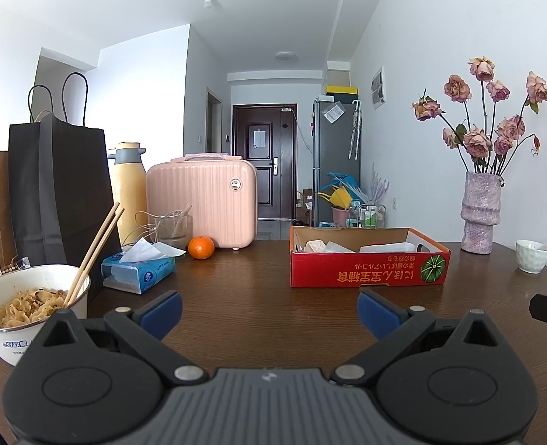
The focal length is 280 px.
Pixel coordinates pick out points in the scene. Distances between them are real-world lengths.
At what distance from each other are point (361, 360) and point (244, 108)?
17.322 feet

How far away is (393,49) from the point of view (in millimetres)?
1739

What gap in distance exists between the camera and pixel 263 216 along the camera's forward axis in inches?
204.64

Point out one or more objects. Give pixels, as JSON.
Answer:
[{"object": "noodle bowl", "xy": [32, 311]}]

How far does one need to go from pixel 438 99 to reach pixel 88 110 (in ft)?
12.346

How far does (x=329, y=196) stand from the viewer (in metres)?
3.032

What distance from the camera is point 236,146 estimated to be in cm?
498.6

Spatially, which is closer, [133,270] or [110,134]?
[133,270]

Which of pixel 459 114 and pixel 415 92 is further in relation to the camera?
pixel 415 92

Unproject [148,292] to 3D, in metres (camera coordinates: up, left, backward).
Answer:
(-0.130, 0.234, -0.470)

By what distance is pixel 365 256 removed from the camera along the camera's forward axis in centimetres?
48.3

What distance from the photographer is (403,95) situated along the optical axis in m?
1.723

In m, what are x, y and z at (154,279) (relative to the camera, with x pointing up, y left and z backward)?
(-0.108, 0.228, -0.487)

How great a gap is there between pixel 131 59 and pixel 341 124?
2743mm

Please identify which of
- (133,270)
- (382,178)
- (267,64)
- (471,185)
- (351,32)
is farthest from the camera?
(267,64)

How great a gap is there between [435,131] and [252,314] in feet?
4.831

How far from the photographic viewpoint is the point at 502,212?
0.762m

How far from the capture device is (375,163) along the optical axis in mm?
2580
